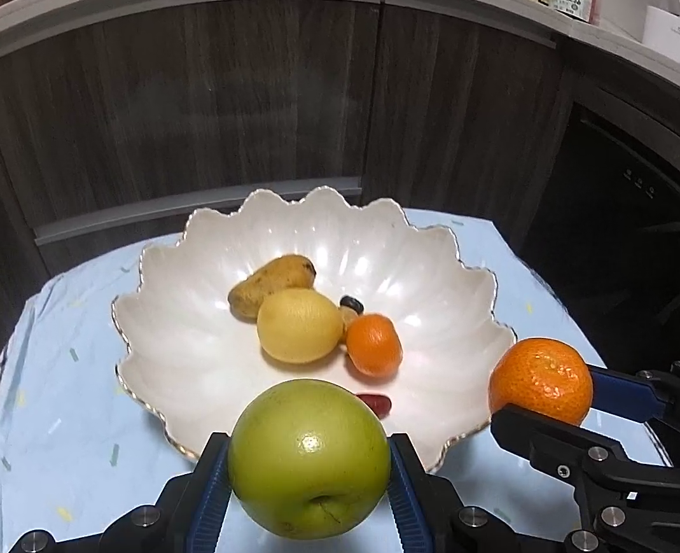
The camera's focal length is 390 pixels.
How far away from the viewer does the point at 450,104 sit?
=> Close to 24.2 in.
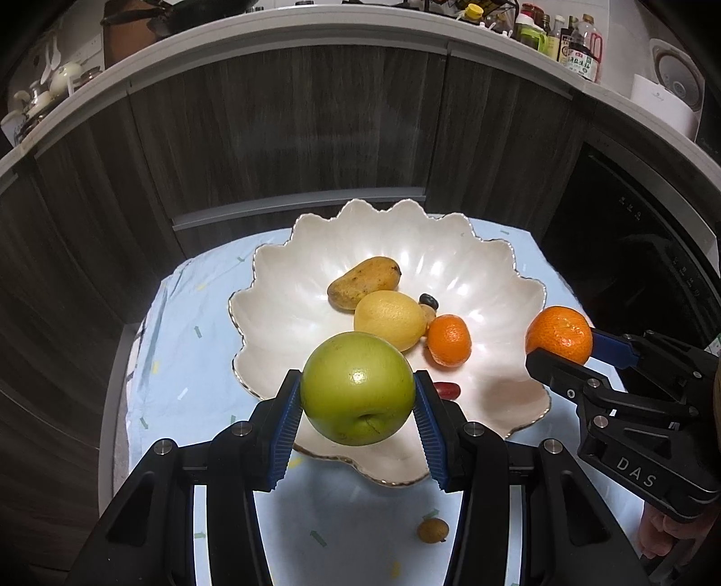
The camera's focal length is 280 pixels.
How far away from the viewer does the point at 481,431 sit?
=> Close to 2.9 in.
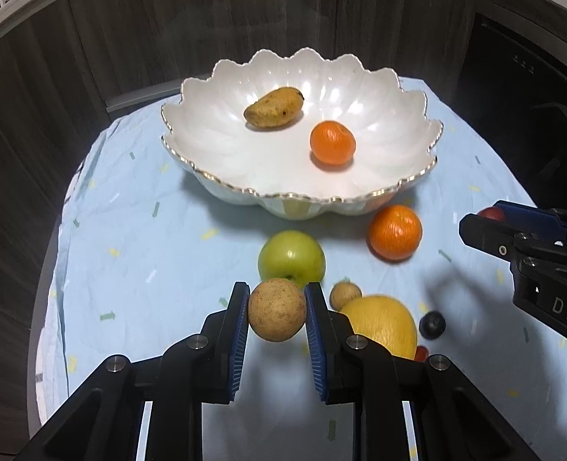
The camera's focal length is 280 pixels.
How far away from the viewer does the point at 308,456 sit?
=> Close to 5.2 in.
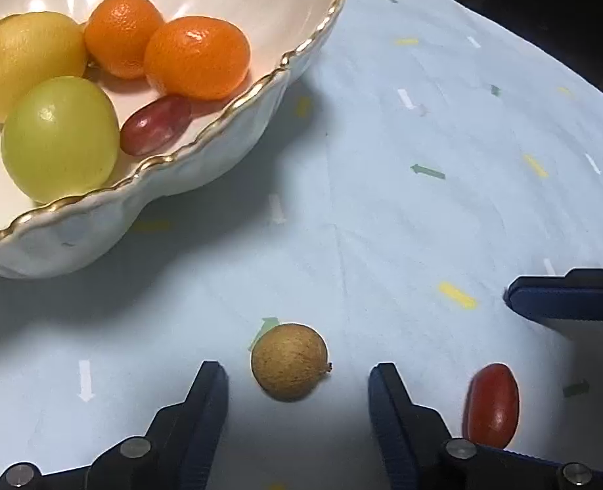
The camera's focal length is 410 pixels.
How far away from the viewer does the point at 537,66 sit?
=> Close to 9.0 in.
